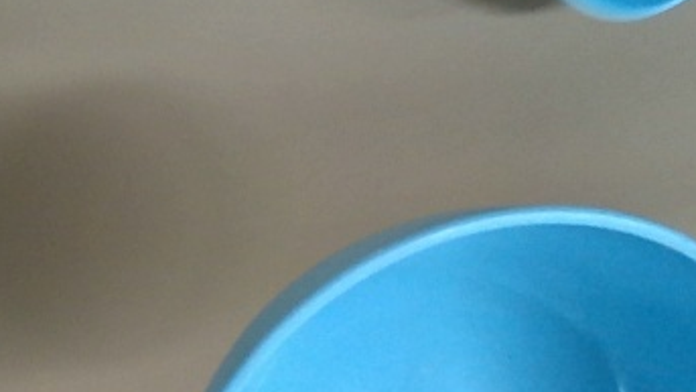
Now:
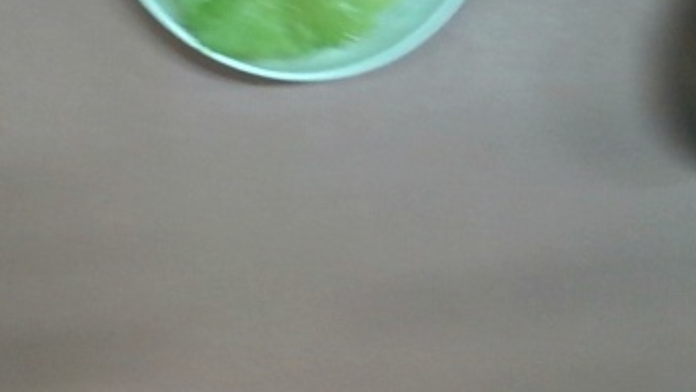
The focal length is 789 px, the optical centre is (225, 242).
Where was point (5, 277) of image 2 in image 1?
out of view
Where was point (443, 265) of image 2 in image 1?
[159, 110]
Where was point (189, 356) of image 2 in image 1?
out of view
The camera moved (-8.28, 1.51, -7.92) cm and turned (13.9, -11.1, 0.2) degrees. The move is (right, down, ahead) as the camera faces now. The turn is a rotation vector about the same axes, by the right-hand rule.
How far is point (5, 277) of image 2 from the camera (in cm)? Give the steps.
Same point in image 1: out of view, so can't triangulate
Depth ≈ 41.6 cm
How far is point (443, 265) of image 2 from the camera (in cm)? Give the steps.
Same point in image 1: (159, 110)
Lens distortion: small
Without the rotation = (159, 110) rotated by (-13.9, 11.1, -0.2) degrees = (313, 303)
Shift in x = 313 − 443 = -130 px
Pixels from centre = 313 − 225 = 88 px
Depth = (focal length × move right − pixels from centre × move ahead) / shift = (789 × (-8.28) − 88 × (-7.92)) / (-130) = (-6532.92 − (-696.96)) / (-130) = -5835.96 / (-130) = 44.9 cm
